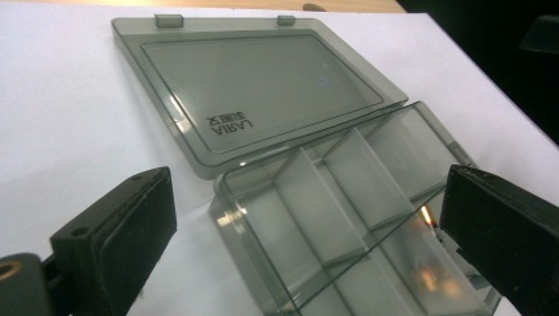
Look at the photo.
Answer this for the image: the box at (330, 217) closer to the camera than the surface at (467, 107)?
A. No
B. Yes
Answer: B
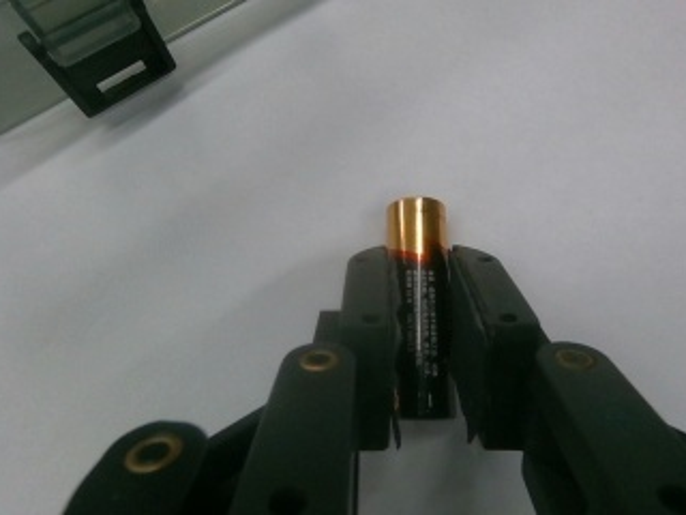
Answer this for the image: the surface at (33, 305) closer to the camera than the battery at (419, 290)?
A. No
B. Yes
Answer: A
